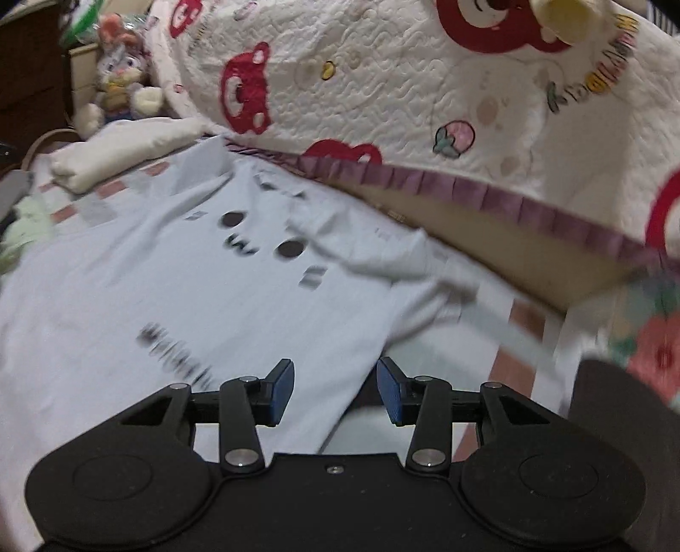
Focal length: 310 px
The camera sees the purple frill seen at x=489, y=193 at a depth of 46.4 cm.
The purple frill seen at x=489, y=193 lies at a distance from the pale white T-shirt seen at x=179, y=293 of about 48.0 cm.
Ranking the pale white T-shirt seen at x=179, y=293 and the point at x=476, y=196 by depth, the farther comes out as the point at x=476, y=196.
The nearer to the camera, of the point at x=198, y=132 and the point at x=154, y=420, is the point at x=154, y=420.
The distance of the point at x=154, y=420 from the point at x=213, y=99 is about 92.4 cm.
